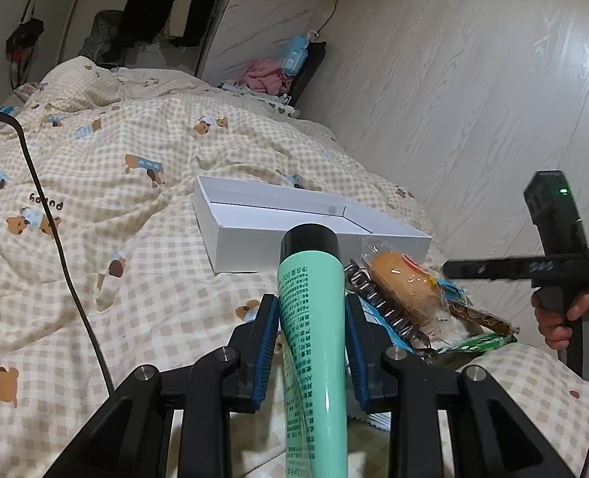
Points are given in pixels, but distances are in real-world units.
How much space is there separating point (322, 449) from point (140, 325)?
0.495 feet

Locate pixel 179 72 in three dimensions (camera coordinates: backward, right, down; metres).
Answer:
(-0.999, -0.541, -0.764)

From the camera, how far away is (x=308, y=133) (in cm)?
105.3

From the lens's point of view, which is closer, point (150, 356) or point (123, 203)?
point (150, 356)

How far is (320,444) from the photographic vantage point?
70 millimetres

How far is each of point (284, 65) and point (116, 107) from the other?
1200mm

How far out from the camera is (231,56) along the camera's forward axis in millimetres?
1719

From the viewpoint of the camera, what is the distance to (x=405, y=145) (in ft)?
2.897

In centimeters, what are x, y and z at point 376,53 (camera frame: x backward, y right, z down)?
(-101.7, 37.7, -87.5)

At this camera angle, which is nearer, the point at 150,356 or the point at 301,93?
the point at 150,356

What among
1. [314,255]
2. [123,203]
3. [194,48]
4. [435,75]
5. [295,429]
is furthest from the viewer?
[194,48]

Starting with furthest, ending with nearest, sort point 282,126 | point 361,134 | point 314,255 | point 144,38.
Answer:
point 144,38
point 361,134
point 282,126
point 314,255

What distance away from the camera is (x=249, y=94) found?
4.347 ft

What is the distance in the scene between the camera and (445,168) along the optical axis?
734mm

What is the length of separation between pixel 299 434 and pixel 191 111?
22.66 inches

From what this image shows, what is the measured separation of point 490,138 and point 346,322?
788 mm

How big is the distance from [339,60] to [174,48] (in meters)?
1.653

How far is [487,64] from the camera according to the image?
55.0cm

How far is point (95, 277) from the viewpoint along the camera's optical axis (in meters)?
0.222

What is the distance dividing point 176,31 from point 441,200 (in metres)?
2.137

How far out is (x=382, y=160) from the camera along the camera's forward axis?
99.3 centimetres

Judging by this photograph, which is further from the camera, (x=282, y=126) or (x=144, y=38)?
(x=144, y=38)

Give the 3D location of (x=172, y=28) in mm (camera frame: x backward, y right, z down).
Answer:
(-1441, -965, -1591)
